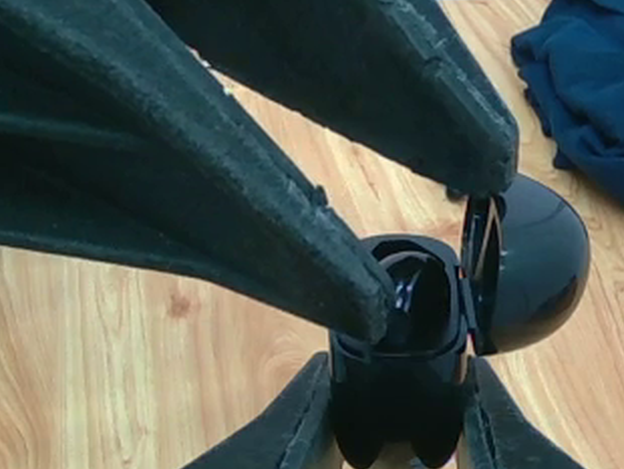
What depth does the camera see the point at <331, 164> at? Roughly is fine. The camera sees the point at <331, 164> at a depth of 55 cm.
What is the depth value of the point at <170, 294>? Roughly is fine. The range from the camera to the point at <170, 294> is 46 cm.
Is the point at <119, 341> more distant from the camera than 80 cm? Answer yes or no. No.
Work out how far the point at <413, 431> is from the camera's viewpoint. Roughly is fine. The depth at the point at <413, 431> is 11 cm.
Next, the distance between the point at <331, 164> and the point at <170, 294>. Roughly is fine. The actual distance between the point at <331, 164> and the point at <170, 294> is close to 15 cm.
